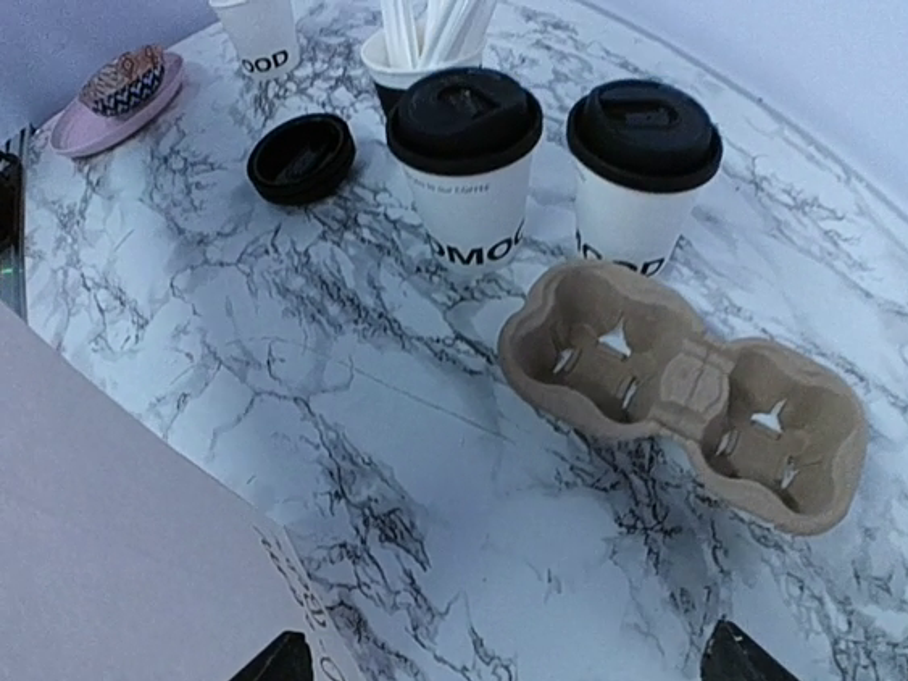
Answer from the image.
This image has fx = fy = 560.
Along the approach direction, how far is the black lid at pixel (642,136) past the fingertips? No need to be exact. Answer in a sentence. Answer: In the gripper's forward direction, the gap from the tips to the black lid at pixel (642,136) measures 9 inches.
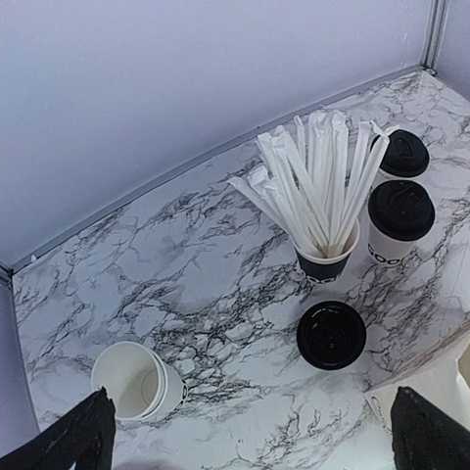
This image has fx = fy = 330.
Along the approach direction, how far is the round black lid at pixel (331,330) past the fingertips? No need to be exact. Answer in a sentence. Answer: In the gripper's forward direction, the gap from the tips to the round black lid at pixel (331,330) measures 11 inches.
